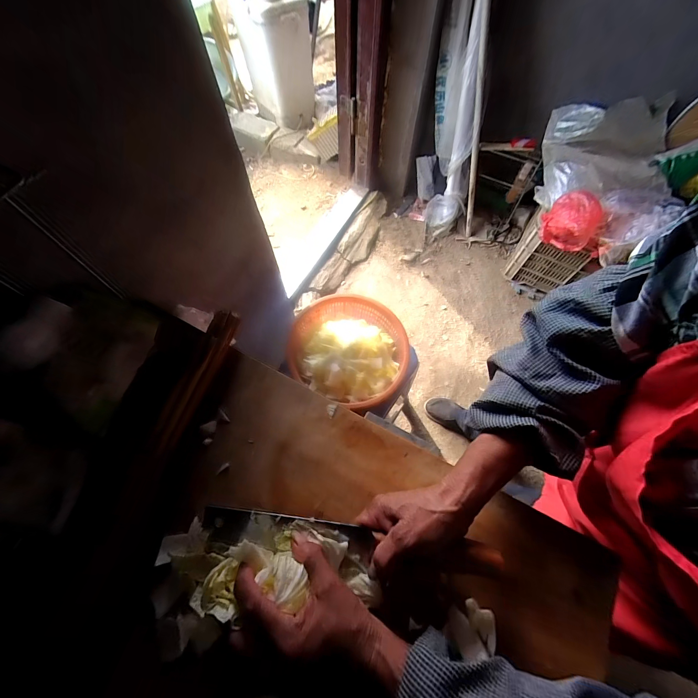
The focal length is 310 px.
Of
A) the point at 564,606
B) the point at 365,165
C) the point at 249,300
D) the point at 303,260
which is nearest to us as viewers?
the point at 564,606

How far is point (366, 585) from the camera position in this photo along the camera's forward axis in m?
0.29

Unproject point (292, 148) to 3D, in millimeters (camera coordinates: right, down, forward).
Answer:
(-386, -1359, 2086)

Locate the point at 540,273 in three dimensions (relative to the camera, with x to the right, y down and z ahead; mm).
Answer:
(839, -329, 1347)

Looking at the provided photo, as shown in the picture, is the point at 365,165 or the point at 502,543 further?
the point at 365,165

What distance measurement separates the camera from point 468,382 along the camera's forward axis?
1.28 m

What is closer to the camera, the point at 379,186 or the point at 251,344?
the point at 251,344

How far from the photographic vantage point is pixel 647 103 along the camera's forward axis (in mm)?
988

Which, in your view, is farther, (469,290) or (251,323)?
(469,290)

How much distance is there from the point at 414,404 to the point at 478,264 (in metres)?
0.78

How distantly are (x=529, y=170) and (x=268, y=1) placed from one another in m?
1.85

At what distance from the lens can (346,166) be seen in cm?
163.2

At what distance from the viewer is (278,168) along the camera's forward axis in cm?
219.1

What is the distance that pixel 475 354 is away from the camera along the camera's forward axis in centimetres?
133.4

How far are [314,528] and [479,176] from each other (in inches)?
62.27

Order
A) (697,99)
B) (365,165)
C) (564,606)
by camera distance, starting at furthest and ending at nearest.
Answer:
(365,165) → (697,99) → (564,606)

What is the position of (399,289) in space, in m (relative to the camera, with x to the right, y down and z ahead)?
(0.240, -0.286, 1.478)

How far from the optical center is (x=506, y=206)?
155.1cm

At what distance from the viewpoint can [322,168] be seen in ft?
6.55

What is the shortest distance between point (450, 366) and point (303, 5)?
2251 mm

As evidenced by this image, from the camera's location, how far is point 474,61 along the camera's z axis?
1.06 m

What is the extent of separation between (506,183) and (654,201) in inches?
21.66

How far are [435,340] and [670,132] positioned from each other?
104.6 cm
